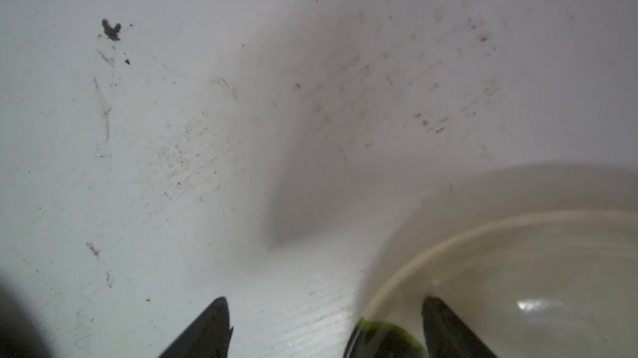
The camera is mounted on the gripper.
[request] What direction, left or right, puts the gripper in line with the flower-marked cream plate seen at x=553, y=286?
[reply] right
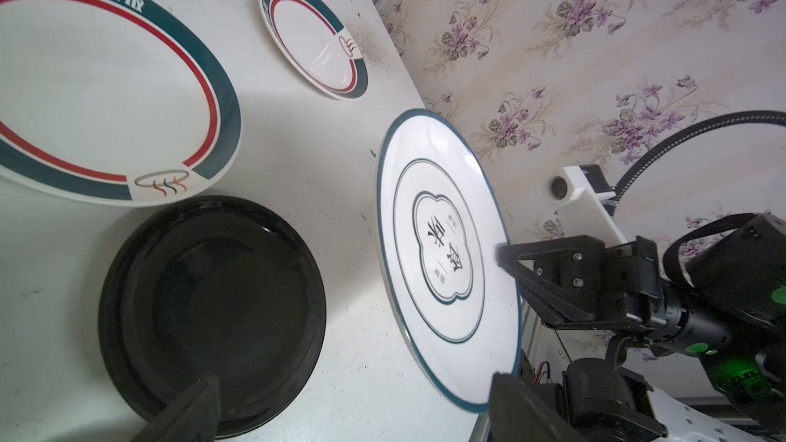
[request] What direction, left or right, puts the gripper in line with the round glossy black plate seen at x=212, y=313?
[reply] left
